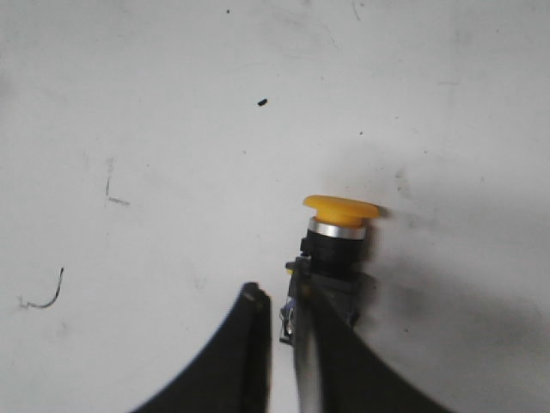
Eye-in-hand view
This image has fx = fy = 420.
**Question:** Quick check: how far is the spot at (547,369) from the spot at (314,397)? In cm, please. Digits only.
**Answer:** 15.5

**Question:** Quick check: how far is the spot at (335,112) from the spot at (333,263)? In cm, please. Digits only.
**Answer:** 8.5

**Question:** Quick check: how far is the spot at (372,145) from the spot at (76,144)? In cm, please. Digits only.
**Answer:** 19.3

**Question:** What's the camera depth reading for the spot at (76,144)? In cm, please. Digits only.
**Answer:** 28.3

**Question:** Please verify whether the lens is less than 10cm from the spot at (135,281). Reply YES or NO.
**Answer:** NO.

**Question:** Do you think the spot at (333,263) or the spot at (372,145) is closer to the camera?
**Answer:** spot at (333,263)

**Question:** For this image, is the camera closer to the spot at (547,369) or not, when compared with the spot at (314,397)? Reply YES or NO.
**Answer:** NO.

**Question:** Find the depth of the spot at (335,112). In cm, please. Digits only.
**Answer:** 22.9

